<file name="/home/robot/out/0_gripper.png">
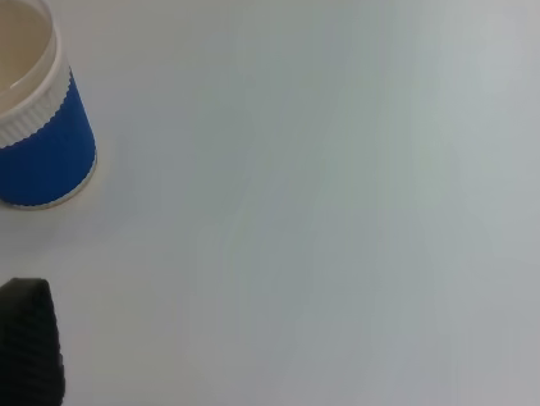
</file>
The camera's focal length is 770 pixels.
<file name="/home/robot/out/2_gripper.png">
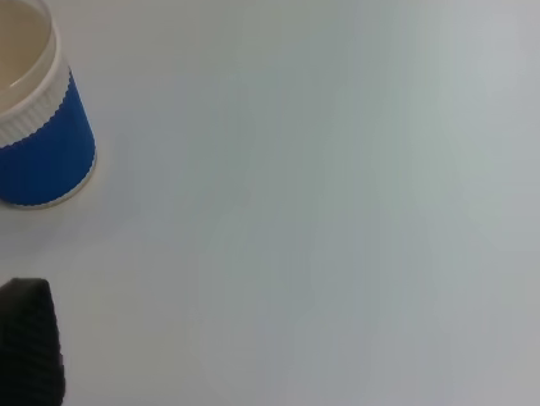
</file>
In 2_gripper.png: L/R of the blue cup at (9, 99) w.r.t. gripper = left
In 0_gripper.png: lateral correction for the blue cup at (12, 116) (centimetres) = 14.4 to the left
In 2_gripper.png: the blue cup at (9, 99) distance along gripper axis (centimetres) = 21.9
